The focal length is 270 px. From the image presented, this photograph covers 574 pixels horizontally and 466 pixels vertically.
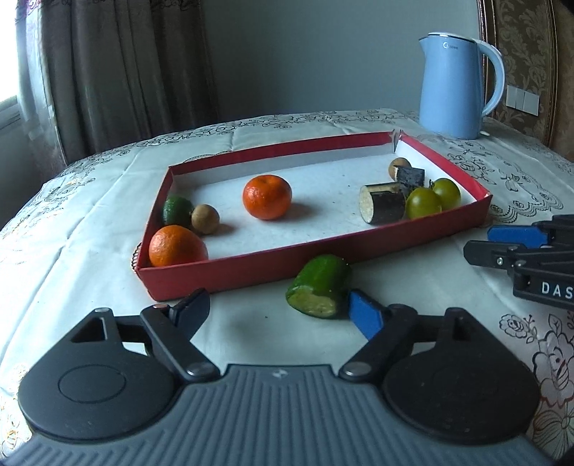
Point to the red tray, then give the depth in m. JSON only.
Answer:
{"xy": [251, 265], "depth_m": 0.167}

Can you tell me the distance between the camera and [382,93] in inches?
39.66

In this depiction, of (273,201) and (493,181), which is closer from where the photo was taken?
(273,201)

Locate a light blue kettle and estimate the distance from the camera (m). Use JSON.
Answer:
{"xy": [456, 86], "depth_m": 0.398}

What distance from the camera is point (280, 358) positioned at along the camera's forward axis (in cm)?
13.6

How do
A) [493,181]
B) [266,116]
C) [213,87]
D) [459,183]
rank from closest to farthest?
[459,183] → [493,181] → [266,116] → [213,87]

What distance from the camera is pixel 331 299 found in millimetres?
143

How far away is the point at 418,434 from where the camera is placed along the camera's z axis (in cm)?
3.6

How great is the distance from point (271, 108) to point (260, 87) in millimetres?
117

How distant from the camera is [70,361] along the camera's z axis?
0.165 feet

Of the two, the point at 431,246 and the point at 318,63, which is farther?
the point at 318,63

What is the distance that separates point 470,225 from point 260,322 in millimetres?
206

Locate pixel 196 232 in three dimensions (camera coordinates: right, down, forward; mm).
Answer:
(-76, 4, 234)

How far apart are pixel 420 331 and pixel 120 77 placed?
967 mm

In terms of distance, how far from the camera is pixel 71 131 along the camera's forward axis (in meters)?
0.549

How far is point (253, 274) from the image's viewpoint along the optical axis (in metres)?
0.172

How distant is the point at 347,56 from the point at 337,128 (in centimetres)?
75.2

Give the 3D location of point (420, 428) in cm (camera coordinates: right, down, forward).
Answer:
(2.8, 4.0, 3.7)

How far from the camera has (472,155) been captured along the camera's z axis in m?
0.358
